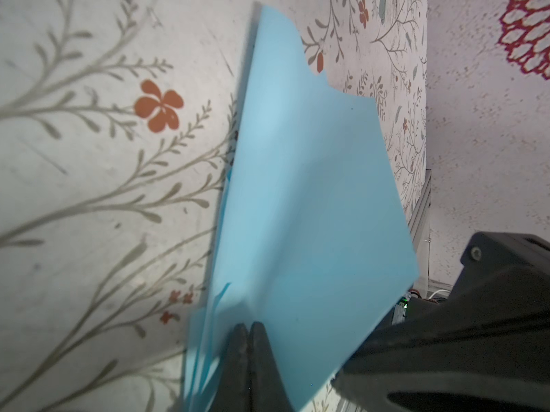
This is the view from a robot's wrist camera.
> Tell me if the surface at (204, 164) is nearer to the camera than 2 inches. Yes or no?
No
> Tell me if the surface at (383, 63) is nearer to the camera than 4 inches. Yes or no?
No
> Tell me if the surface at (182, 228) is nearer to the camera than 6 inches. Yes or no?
Yes
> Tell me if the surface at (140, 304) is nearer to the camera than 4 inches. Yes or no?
Yes
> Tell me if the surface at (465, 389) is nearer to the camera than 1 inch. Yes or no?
No
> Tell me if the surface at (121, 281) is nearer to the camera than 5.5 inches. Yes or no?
Yes
